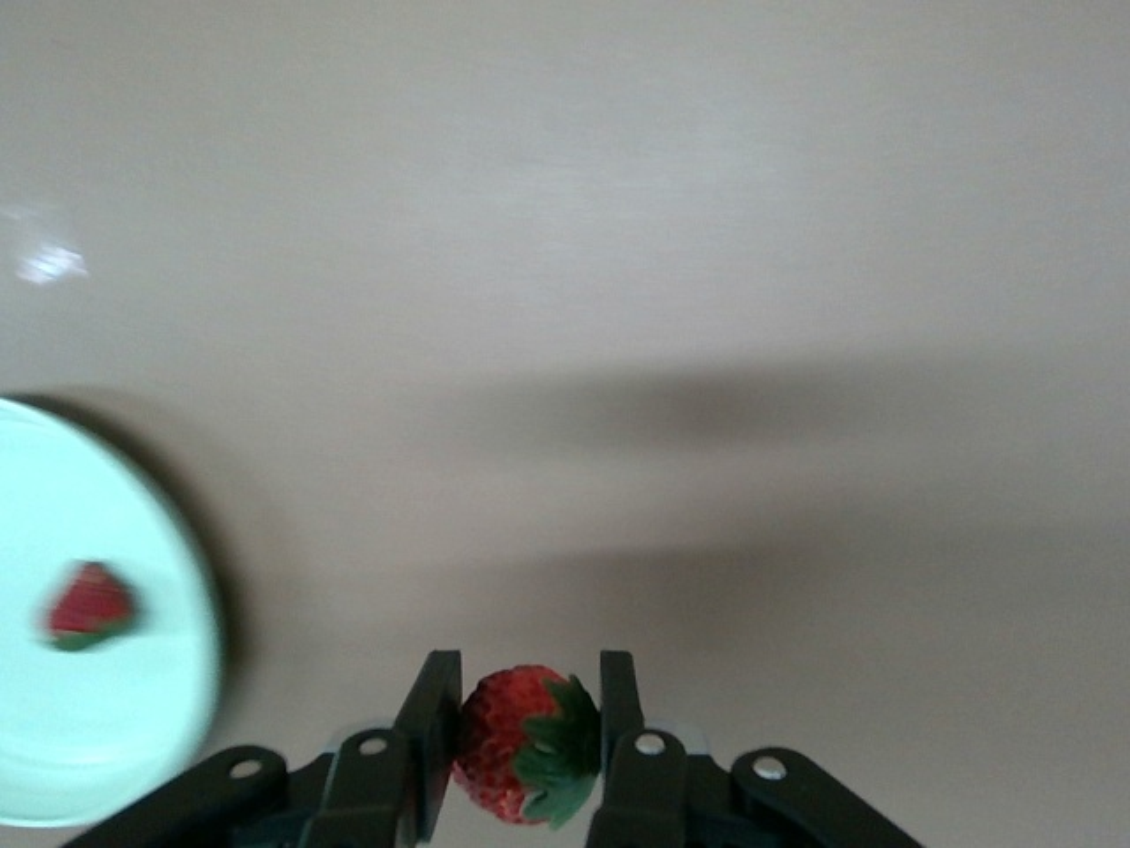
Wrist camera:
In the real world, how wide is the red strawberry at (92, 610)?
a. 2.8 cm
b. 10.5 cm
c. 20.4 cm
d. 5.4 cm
a
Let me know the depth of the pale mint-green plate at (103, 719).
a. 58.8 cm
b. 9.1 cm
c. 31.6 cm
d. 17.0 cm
c
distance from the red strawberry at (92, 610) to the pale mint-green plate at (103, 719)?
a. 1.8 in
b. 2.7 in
b
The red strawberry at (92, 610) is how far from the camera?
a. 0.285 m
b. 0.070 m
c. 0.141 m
a
